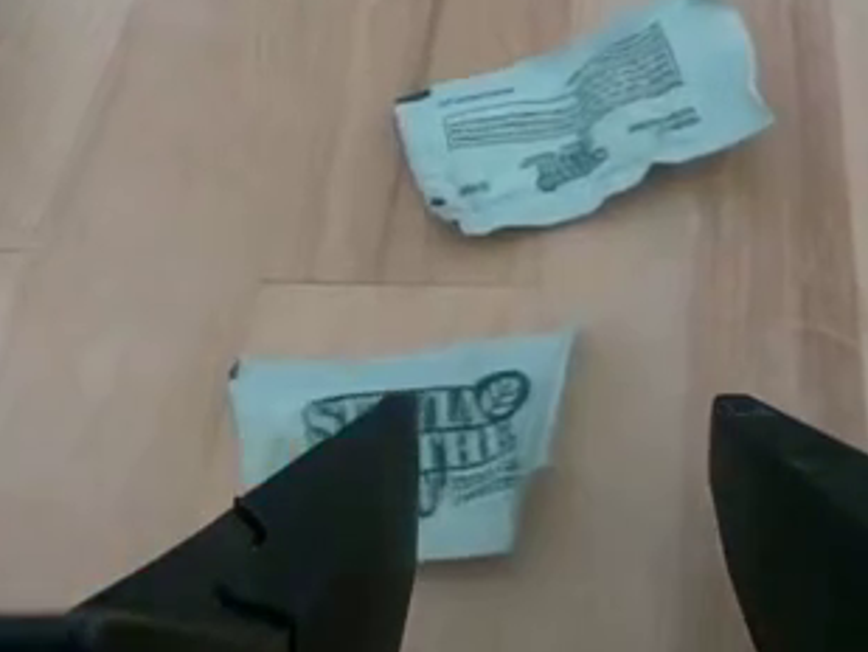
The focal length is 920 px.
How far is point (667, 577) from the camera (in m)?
0.117
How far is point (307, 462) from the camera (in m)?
0.085
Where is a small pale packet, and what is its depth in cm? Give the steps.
Location: (535, 139)
Opposite edges: (420, 185), (754, 54)
Size in the image = √((754 - 420)² + (185 - 54)²) = 359 px
True size ≈ 5.7 cm
Distance from the camera = focal length · true size / size in the image = 920 · 5.7 / 359 = 14.6 cm
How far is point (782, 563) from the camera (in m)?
0.086
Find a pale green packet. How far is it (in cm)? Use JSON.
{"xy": [484, 383], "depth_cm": 13.3}
